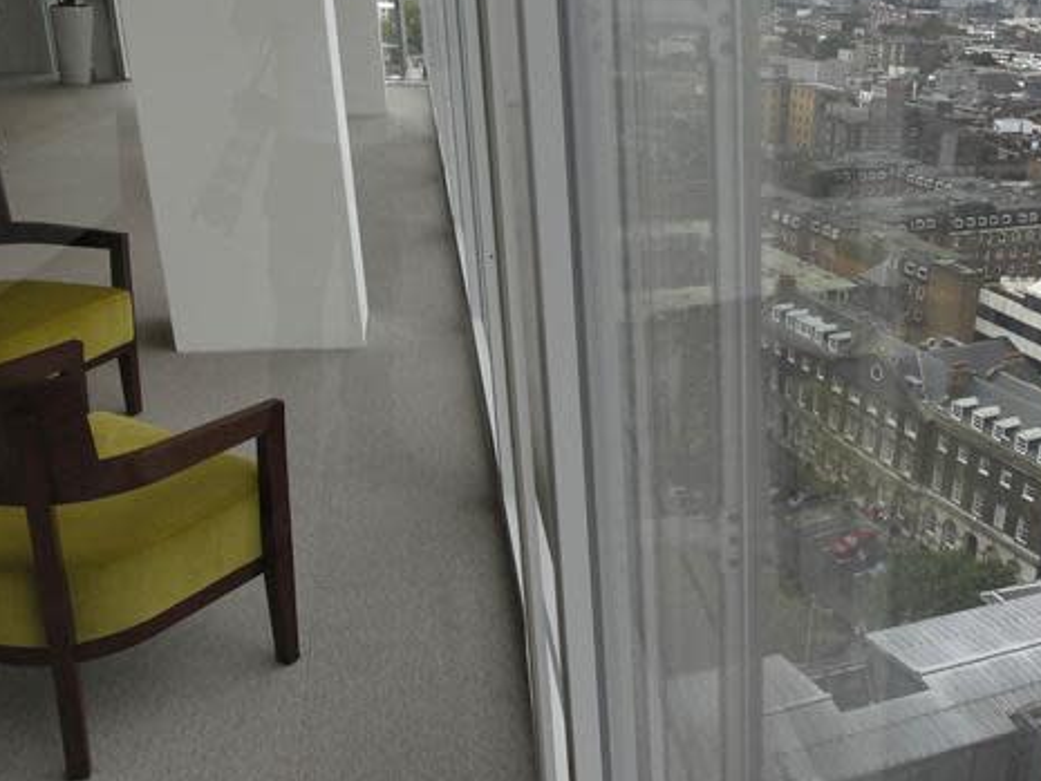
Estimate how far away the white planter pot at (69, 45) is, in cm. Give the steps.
Edge pixels: (72, 4), (72, 86)
Physical span ≈ 33.9 cm
Span in pixels = 86 − 4 = 82 px
Focal length ≈ 1090 px
Depth = focal length × physical span / span in pixels = 1090 × 33.9 / 82 = 450.6 cm
